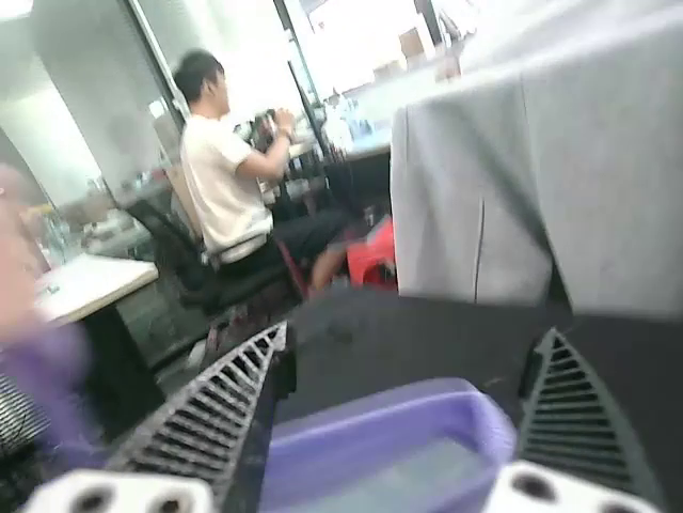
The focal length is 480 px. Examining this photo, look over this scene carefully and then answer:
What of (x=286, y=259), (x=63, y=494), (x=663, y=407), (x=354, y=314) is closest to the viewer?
(x=63, y=494)

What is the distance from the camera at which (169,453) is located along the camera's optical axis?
0.278ft

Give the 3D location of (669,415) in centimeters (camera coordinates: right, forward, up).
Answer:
(22.3, 32.3, -10.9)

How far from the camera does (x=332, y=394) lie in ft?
1.564

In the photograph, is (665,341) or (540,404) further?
(665,341)

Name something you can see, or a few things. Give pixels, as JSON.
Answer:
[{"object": "purple pouch", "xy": [391, 430]}]

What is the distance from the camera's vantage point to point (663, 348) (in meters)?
0.375

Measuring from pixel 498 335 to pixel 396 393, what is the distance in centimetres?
11.6

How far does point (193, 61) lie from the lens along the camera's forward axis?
1558mm

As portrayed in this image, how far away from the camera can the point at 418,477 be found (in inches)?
13.83

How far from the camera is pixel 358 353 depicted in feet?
1.725

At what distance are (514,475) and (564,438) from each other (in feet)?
0.055

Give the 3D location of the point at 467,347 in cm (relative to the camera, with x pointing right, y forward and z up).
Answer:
(12.6, 46.4, -9.2)

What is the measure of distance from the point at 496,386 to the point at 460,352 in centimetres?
6.3

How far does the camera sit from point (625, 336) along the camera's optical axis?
1.323 ft

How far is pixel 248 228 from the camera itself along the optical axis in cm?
163.4

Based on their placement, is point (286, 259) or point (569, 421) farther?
point (286, 259)
